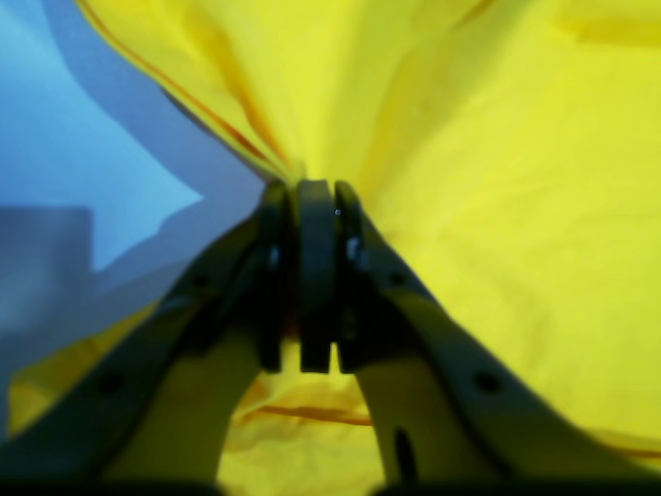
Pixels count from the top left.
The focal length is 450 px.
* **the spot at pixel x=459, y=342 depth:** 73 millimetres
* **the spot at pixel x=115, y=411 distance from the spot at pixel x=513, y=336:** 143 millimetres
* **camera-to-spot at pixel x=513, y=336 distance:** 165 millimetres
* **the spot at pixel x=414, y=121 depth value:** 142 millimetres
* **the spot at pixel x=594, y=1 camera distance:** 146 millimetres
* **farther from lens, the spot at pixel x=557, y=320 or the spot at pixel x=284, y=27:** The spot at pixel x=557, y=320
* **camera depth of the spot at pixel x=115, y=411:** 57 millimetres
